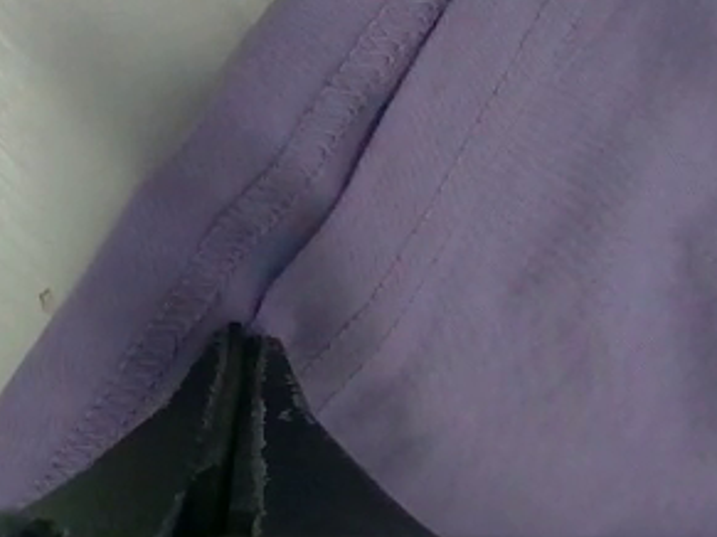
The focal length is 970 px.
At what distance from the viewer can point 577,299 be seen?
0.16 meters

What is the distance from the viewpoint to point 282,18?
0.444ft

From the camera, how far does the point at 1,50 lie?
5.07 inches

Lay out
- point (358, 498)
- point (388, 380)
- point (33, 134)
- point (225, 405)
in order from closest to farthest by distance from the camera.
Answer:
point (358, 498), point (225, 405), point (33, 134), point (388, 380)

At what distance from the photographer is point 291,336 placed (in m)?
0.15

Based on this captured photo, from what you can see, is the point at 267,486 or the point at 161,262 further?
the point at 161,262

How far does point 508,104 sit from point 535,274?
0.093 ft

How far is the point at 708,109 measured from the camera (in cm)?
15.5

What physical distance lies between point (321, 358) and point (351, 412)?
0.01 m

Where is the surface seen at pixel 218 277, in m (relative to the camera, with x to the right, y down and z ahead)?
(-0.021, 0.001, 0.143)

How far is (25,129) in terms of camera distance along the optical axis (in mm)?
133

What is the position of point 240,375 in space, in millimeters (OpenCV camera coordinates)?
(-15, 14, 122)

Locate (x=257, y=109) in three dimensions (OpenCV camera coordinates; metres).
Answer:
(-0.015, -0.023, 0.137)

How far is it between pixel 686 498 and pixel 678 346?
0.105 feet

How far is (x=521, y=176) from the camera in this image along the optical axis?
0.493ft

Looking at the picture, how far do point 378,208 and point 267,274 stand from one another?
0.76 inches

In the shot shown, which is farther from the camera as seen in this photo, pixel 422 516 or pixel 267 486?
pixel 422 516

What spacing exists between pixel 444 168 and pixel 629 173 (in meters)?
0.03

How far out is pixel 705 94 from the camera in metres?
0.15

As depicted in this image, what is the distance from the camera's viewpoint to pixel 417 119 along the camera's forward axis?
0.469ft

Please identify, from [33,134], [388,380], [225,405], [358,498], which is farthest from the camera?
[388,380]

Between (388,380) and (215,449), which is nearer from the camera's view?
(215,449)

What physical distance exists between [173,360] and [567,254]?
64 mm
